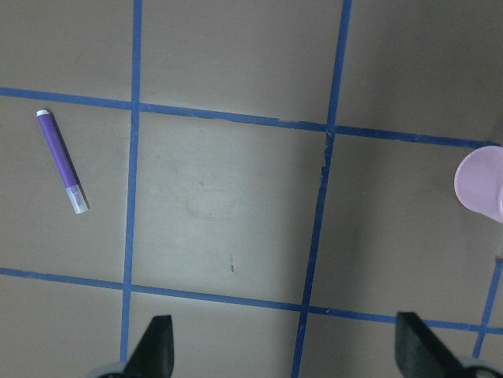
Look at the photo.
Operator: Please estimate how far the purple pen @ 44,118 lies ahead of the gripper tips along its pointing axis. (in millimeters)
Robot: Roughly 294 millimeters.
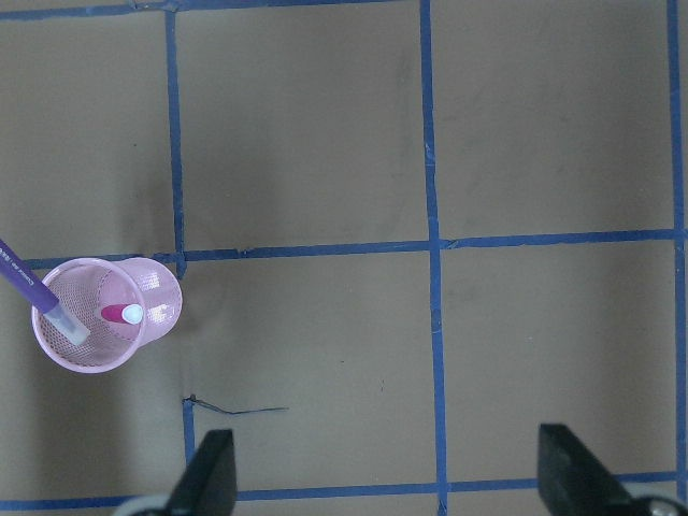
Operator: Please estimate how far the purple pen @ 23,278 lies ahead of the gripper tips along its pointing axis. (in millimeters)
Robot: Roughly 167 millimeters.
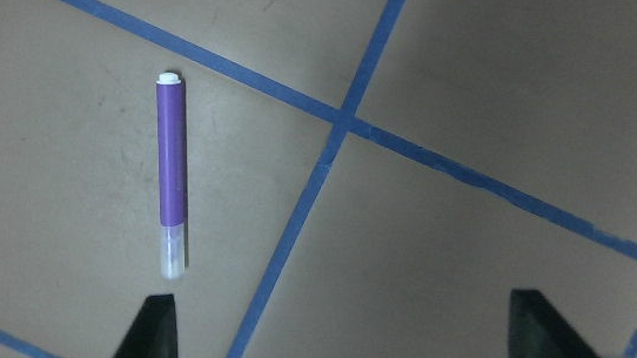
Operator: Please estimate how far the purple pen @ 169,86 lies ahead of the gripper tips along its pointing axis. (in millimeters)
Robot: Roughly 185 millimeters.
